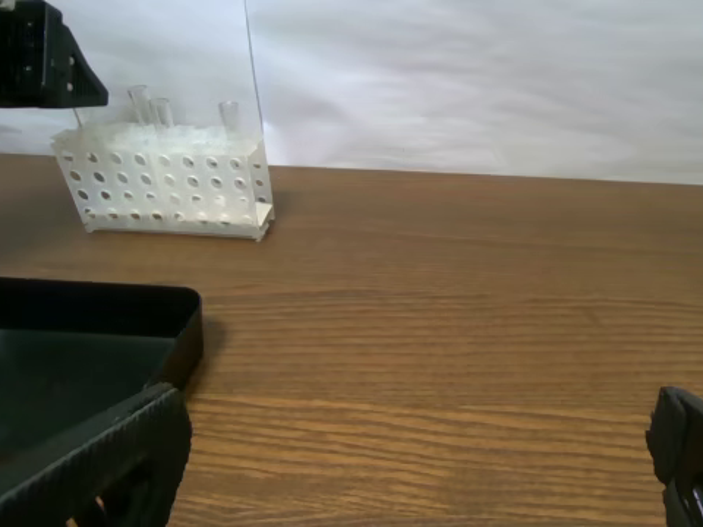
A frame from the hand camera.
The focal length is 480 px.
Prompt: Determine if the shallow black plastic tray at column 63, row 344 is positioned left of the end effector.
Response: Yes.

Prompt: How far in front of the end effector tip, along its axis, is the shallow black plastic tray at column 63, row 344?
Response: Close to 7.7 in.

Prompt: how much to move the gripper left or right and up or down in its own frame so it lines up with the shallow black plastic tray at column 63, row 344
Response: Go 10.2 in left and 5.4 in down.

